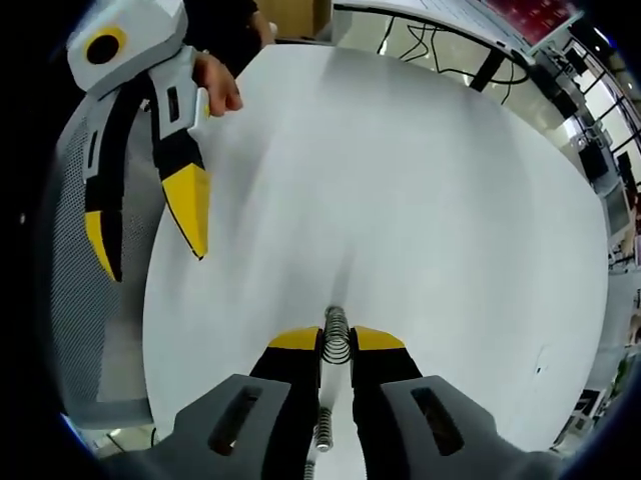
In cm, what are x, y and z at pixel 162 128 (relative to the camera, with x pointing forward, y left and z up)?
(7.5, 8.8, 5.6)

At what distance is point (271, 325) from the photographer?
17.5 cm

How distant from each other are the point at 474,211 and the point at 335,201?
6.48 inches

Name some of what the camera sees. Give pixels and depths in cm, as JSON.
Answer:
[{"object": "small metal spring", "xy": [338, 335], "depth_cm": 11.0}]

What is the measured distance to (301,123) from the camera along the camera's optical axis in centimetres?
22.3

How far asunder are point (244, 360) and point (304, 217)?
153mm

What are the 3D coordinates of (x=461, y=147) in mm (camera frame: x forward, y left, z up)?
(225, -175, 116)

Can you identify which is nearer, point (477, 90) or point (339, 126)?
point (339, 126)

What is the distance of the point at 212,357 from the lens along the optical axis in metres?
0.16

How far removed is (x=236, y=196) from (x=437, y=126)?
0.26 metres

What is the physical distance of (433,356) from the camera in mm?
170

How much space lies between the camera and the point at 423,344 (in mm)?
173

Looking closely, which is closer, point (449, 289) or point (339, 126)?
point (449, 289)

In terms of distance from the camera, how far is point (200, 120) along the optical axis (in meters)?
0.09

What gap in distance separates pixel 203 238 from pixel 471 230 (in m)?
0.25

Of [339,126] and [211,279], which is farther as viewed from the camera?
[339,126]

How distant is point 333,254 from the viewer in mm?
191

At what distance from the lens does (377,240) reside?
19.5 centimetres
